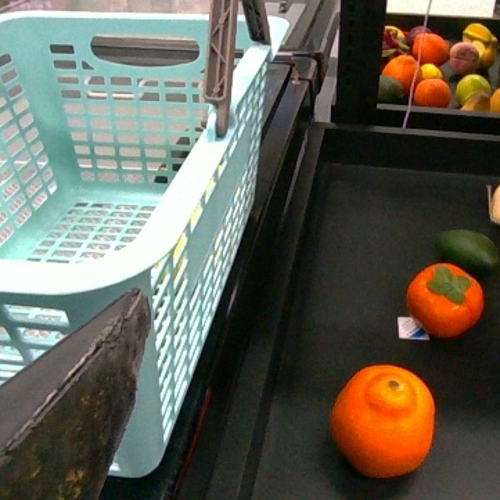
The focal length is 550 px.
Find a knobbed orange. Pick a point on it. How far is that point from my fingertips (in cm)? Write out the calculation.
Where the fingertips would meet: pixel (367, 312), depth ≈ 10.2 cm
Knobbed orange: pixel (381, 417), depth ≈ 45.6 cm
Ahead = object depth − fingertip depth = 45.6 − 10.2 = 35.4 cm
Right of the fingertips ≈ 4.3 cm
Down from the fingertips ≈ 16.2 cm
Total distance = √(ahead² + right² + down²) = √(35.4² + 4.3² + 16.2²) = 39.2 cm
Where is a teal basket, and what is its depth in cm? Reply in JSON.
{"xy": [43, 177], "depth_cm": 54.8}
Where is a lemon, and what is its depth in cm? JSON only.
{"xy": [431, 71], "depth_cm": 128.1}
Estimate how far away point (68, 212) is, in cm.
55.8
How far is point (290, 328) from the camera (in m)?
0.632
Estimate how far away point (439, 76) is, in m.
1.277
